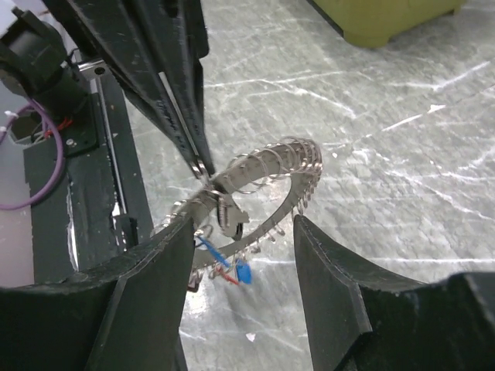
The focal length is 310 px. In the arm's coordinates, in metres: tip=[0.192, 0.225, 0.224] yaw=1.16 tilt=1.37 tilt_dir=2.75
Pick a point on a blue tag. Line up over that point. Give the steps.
Blue tag: pixel (243, 270)
Going straight down, the gripper lands at: (271, 292)
Gap right in the picture ≈ -0.031 m
Gap up in the picture ≈ 0.023 m
Picture right, in the arm's axes = (cos(yaw), sin(yaw)) = (cos(1.16), sin(1.16)) = (0.399, 0.917)
Picture up, in the arm's axes = (-sin(yaw), cos(yaw)) = (-0.917, 0.399)
Move = gap right × picture right + gap up × picture up = -0.031 × (0.399, 0.917) + 0.023 × (-0.917, 0.399) = (-0.033, -0.019) m
Goal = tip + move = (0.192, 0.225) + (-0.033, -0.019) = (0.159, 0.206) m
Length of the move = √((-0.033)² + (-0.019)²) = 0.038 m
Lined up before the move (within 0.02 m)? 0.038 ≥ 0.02, so no
